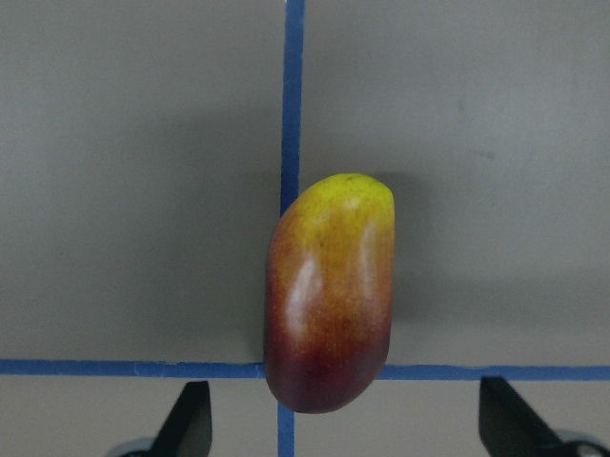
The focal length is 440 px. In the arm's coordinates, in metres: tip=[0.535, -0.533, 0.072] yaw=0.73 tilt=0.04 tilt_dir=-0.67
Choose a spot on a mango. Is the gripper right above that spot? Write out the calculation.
Mango: pixel (331, 247)
Going straight down, the gripper lands at: (336, 349)
Gap right in the image ≈ -0.001 m
Gap up in the image ≈ 0.045 m
Image right, in the arm's axes = (cos(yaw), sin(yaw)) = (cos(0.73), sin(0.73)) = (0.745, 0.667)
Image up, in the arm's axes = (-sin(yaw), cos(yaw)) = (-0.667, 0.745)
Move = gap right * image right + gap up * image up = -0.001 * (0.745, 0.667) + 0.045 * (-0.667, 0.745) = (-0.031, 0.033) m
Target = tip + move = (0.535, -0.533) + (-0.031, 0.033) = (0.504, -0.500) m
Length of the move = sqrt((-0.031)^2 + 0.033^2) = 0.045 m
Lined up (within 0.02 m)? 0.045 >= 0.02, so no
